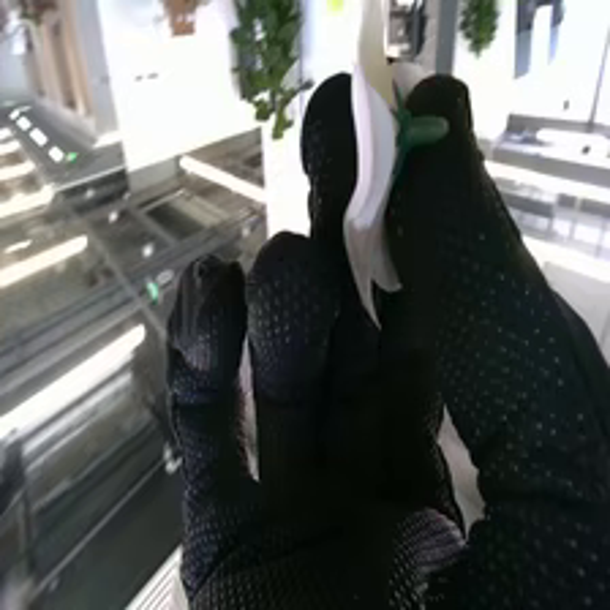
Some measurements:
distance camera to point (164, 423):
2.67 metres
